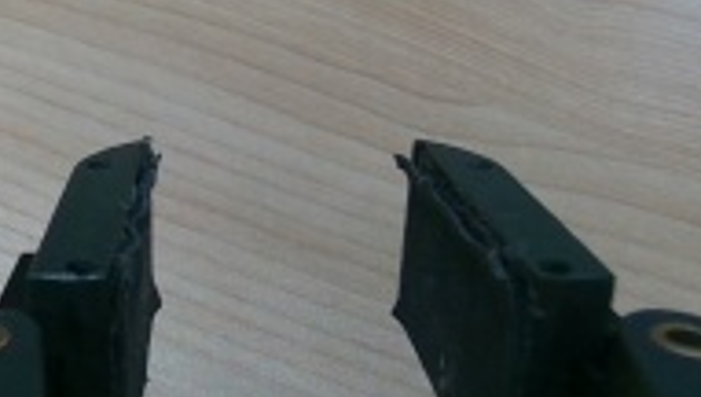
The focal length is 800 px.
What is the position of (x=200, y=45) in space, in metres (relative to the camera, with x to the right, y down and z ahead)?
(-0.036, -0.036, 0.184)

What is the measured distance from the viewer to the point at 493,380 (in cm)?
8.4

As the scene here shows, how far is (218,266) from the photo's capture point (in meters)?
0.156

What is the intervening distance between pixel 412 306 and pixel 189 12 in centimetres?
10.8

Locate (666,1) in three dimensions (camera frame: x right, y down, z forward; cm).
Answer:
(8.0, -5.1, 22.1)

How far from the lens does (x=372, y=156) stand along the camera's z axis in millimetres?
177

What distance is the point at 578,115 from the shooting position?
0.194m

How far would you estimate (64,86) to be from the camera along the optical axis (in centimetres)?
17.1

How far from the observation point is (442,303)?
0.317 ft

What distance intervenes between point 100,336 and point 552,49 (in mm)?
159

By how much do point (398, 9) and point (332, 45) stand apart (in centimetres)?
2.2

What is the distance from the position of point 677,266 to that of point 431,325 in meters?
0.095

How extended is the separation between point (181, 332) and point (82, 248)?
0.076m

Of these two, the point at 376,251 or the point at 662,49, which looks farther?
the point at 662,49

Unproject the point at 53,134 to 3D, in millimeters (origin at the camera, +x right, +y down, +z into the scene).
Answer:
(-64, -14, 164)

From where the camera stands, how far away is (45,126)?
0.539 ft

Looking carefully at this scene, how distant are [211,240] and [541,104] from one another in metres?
0.085

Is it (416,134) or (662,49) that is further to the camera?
(662,49)

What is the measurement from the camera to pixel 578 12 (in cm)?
21.3

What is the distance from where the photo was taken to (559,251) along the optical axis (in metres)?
0.081
